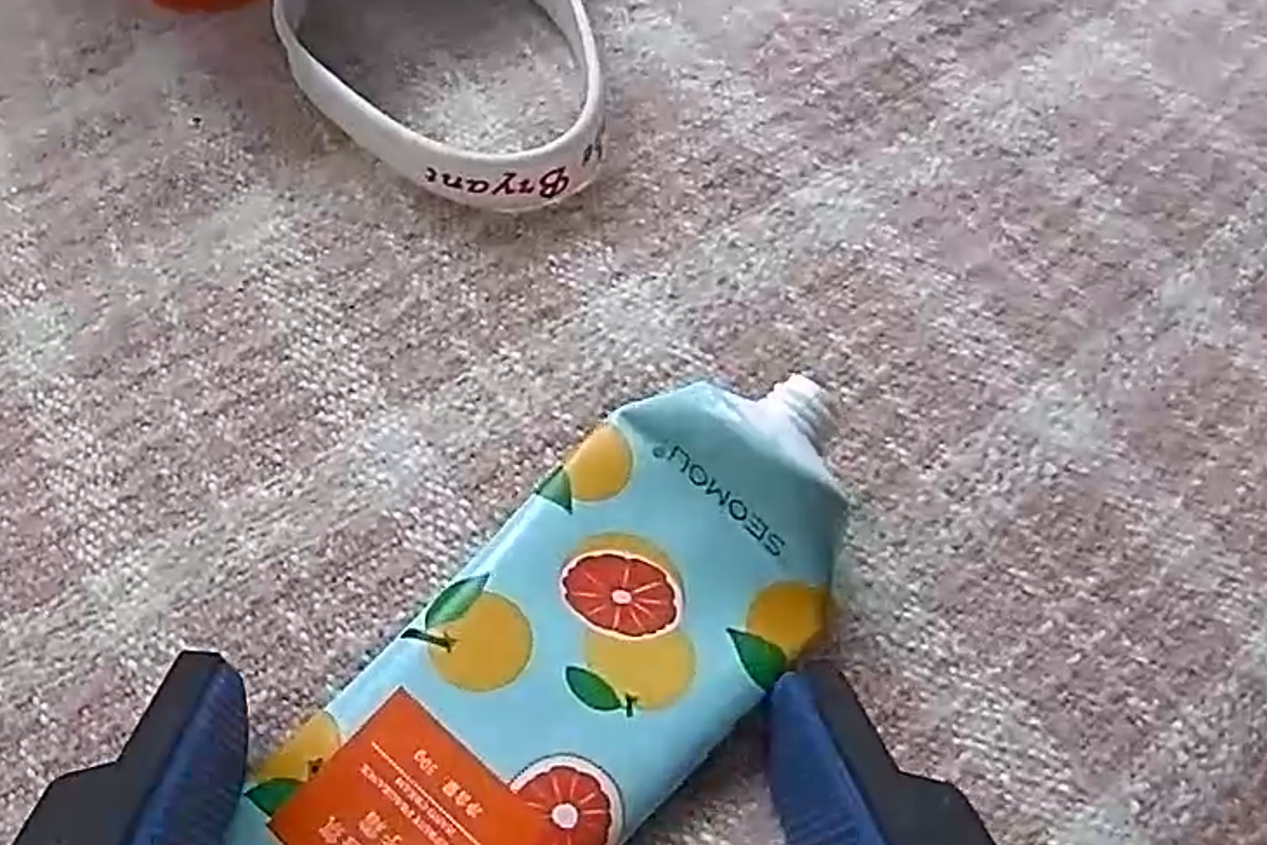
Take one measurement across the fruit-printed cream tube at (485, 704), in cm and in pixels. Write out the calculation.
Actual size ≈ 3.2 cm
Edges: (406, 625), (624, 844)
Size in pixels = √((624 - 406)² + (844 - 625)²) = 309 px
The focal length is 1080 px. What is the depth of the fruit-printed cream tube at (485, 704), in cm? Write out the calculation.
Depth = focal length × actual size / size in pixels = 1080 × 3.2 / 309 = 11.2 cm
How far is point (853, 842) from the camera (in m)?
0.08
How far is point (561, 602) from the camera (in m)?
0.11
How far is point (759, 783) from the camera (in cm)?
10.8
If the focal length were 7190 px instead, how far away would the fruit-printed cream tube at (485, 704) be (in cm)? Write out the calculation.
Depth = focal length × actual size / size in pixels = 7190 × 3.2 / 309 = 74.5 cm
